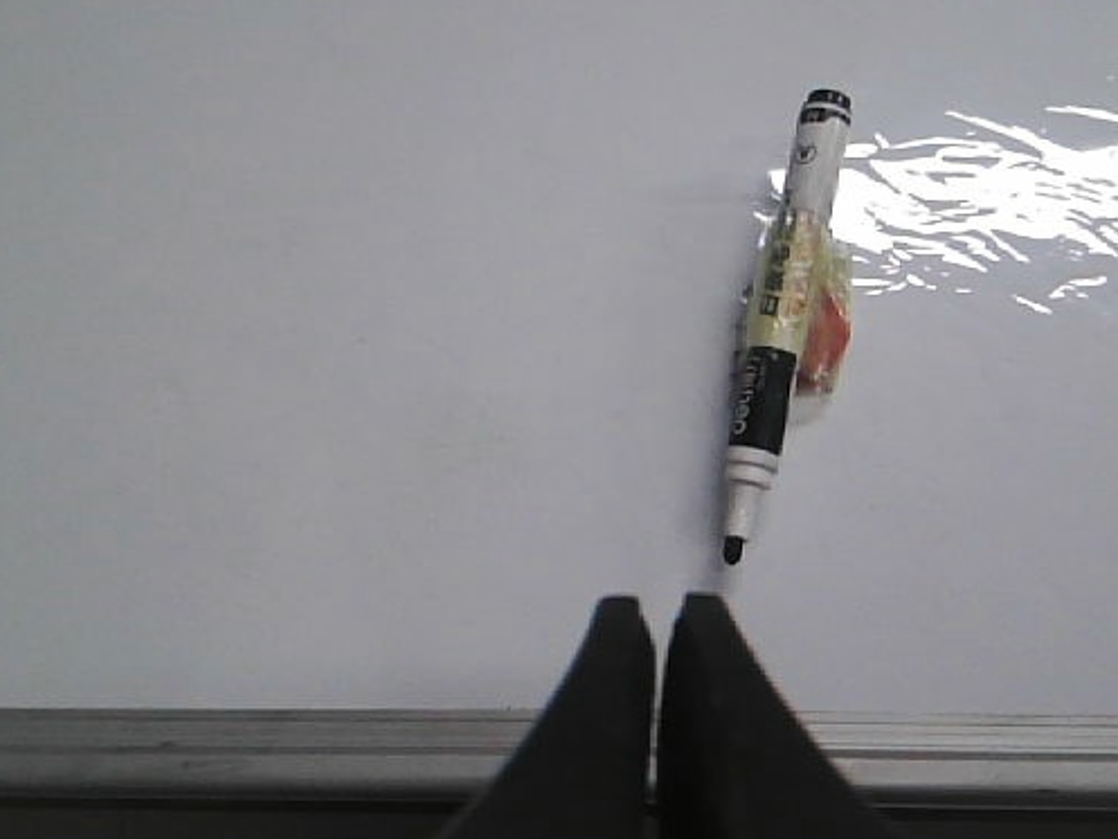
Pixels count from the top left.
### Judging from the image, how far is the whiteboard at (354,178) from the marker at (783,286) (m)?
Roughly 0.14 m.

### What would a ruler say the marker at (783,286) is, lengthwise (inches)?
Roughly 5 in.

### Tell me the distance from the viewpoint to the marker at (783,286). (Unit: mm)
Roughly 298 mm.

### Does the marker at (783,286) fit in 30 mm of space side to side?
Yes.

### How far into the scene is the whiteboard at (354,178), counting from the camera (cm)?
Roughly 34 cm.

